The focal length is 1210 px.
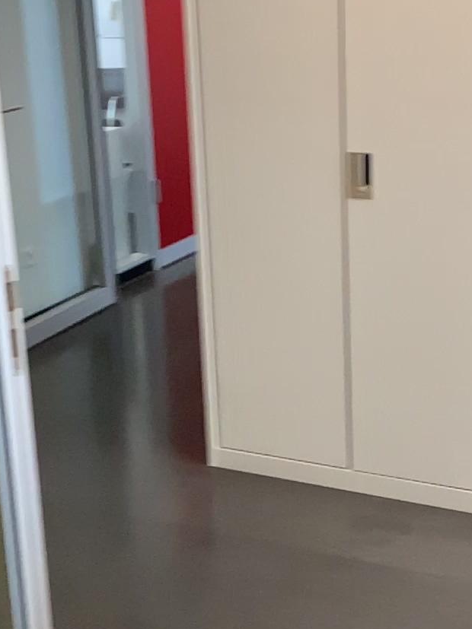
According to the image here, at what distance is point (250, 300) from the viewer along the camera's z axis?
147 inches

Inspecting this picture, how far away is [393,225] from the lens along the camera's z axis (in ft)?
11.2

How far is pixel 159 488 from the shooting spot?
3.80 meters

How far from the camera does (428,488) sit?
11.9 ft

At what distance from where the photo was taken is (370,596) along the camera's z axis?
10.2 feet
